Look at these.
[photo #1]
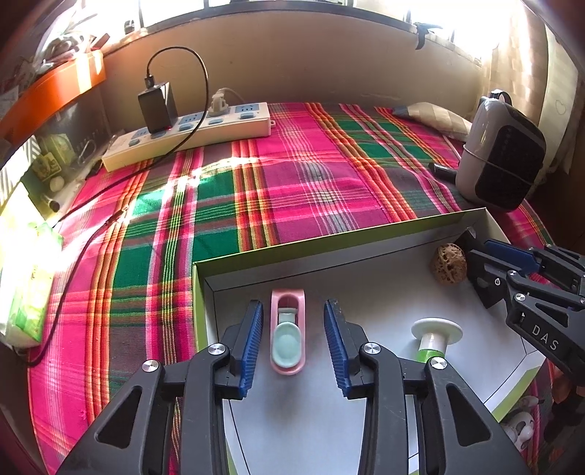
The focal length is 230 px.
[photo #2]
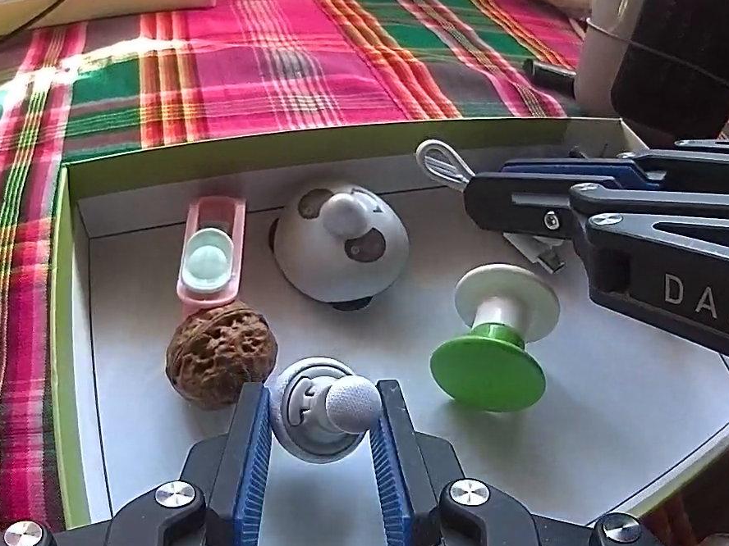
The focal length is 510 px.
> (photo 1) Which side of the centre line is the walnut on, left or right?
right
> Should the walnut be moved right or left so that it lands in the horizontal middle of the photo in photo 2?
right
